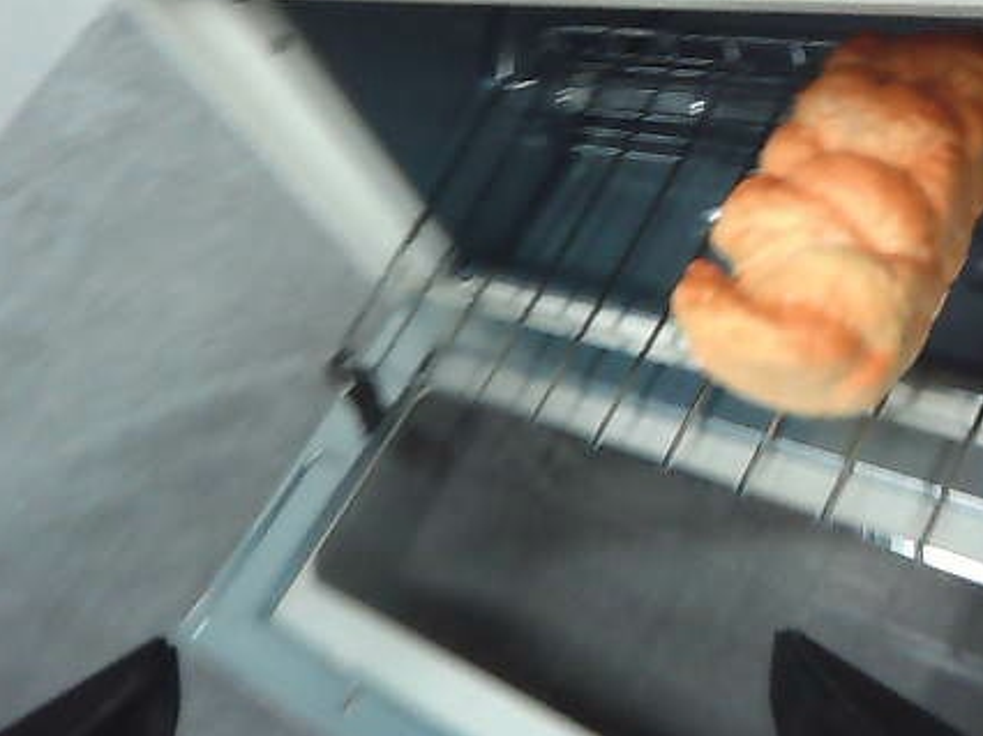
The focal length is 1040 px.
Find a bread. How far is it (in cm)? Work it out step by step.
Pixel: (841, 238)
Edges: (752, 399), (960, 34)
Span in the image = √((960 − 752)² + (399 − 34)²) = 420 px
Actual span ≈ 10.2 cm
Depth = focal length × actual span / span in the image = 1040 × 10.2 / 420 = 25.3 cm
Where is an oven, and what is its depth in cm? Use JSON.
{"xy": [518, 582], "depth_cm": 37.7}
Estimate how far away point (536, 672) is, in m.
0.356
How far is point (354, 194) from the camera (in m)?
0.369
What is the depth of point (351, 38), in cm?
34.3
